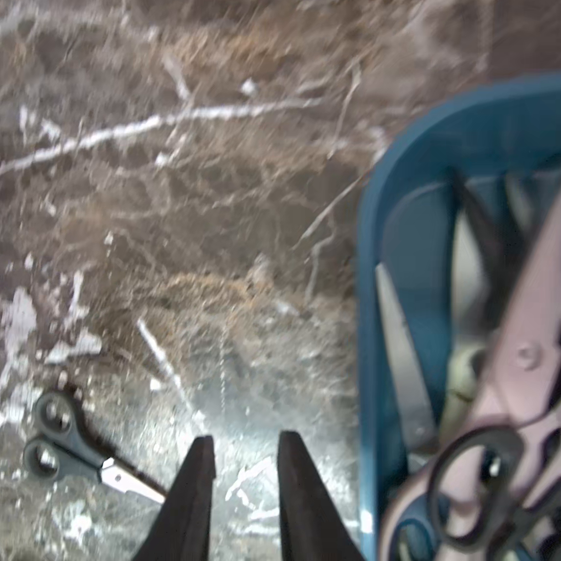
How far is the scissors located at (61,452) beyond where the jaws currently end, along the gripper axis? approximately 0.090 m
Quick one: lateral offset from the jaws to the scissors located at (61,452)? left: 0.126 m
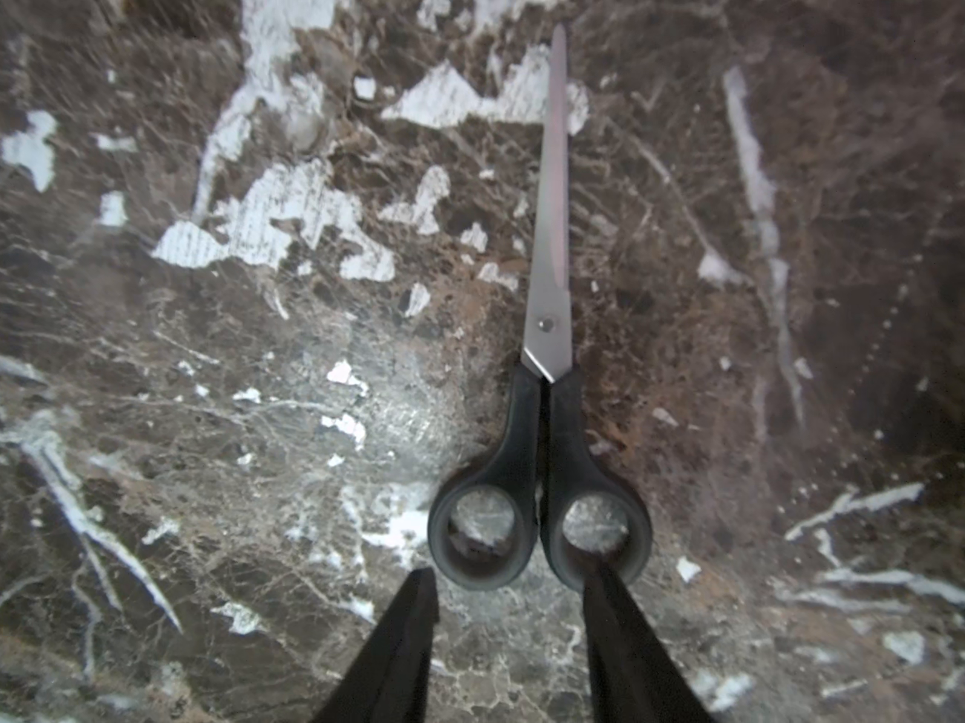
How far is the scissors beyond where the jaws currently end, along the gripper axis? approximately 0.030 m
Quick one: lateral offset from the jaws to the scissors? right: 0.010 m
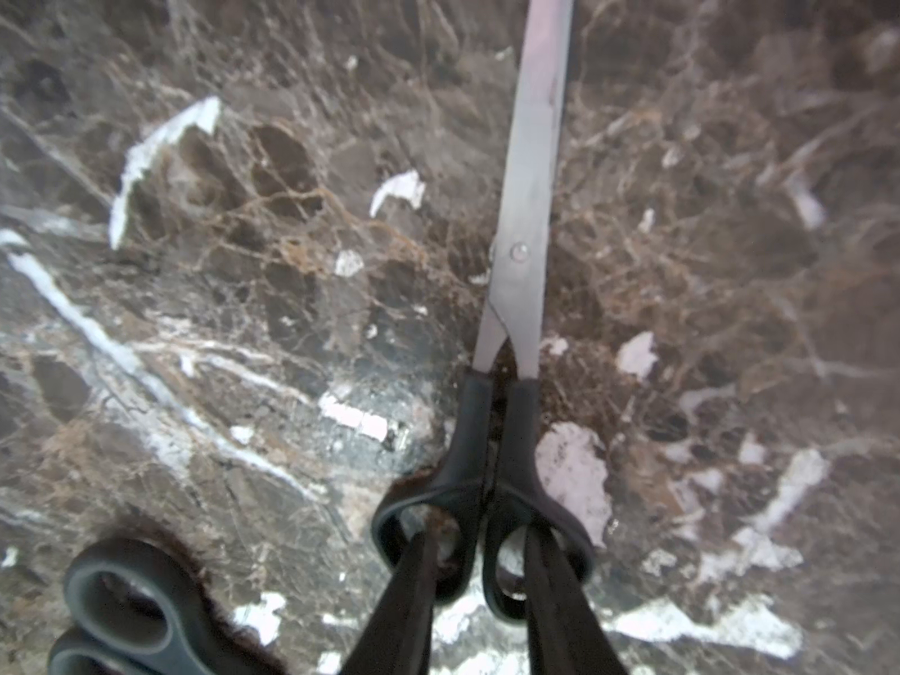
Quick one: lateral offset from the jaws to the top black-handled scissors located at (504,498)? right: 0.007 m
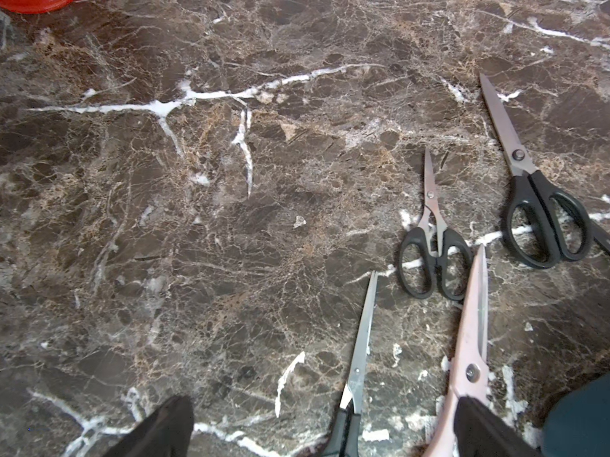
Quick one: lateral offset from the jaws to the top black-handled scissors located at (534,193)? right: 0.174 m
